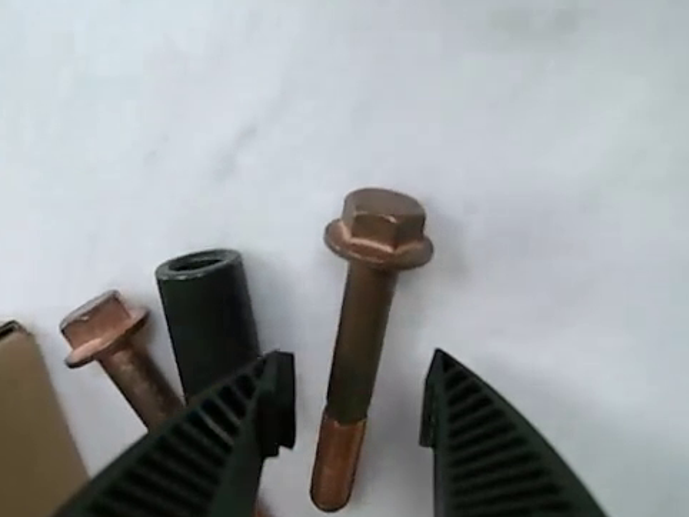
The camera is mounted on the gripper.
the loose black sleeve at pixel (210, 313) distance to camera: 0.14 m.
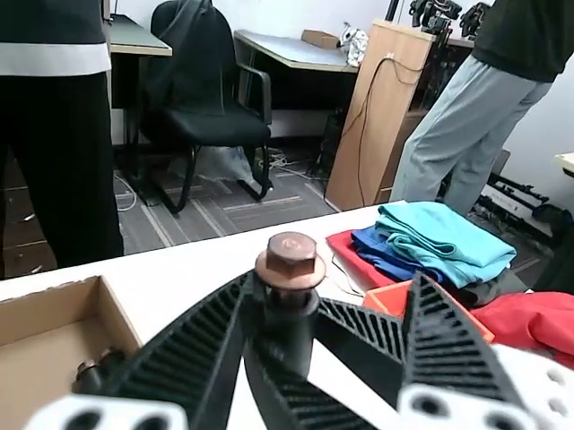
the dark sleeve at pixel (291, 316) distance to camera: 0.13 m.
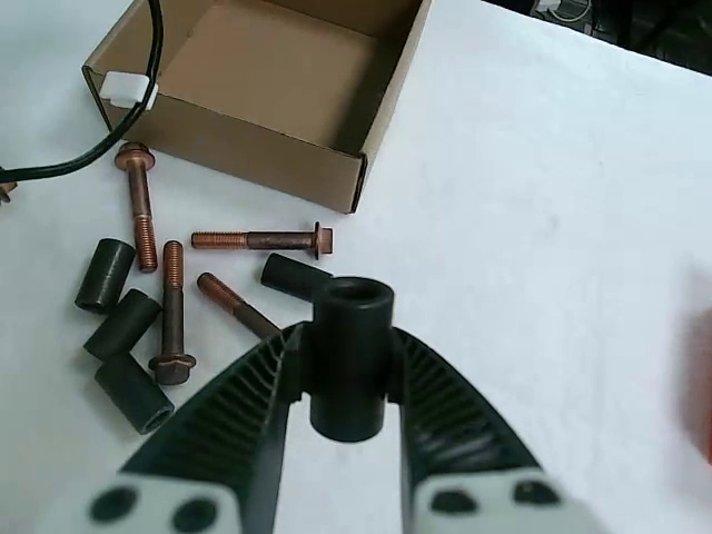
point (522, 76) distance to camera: 0.37 m.
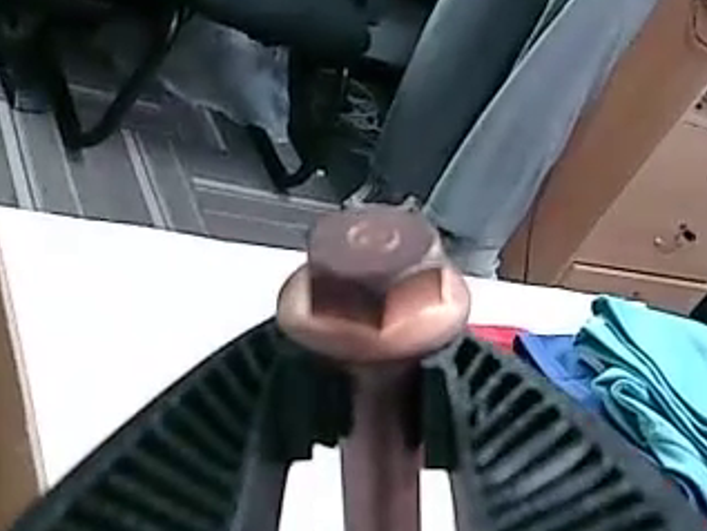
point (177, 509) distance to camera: 0.10 m.
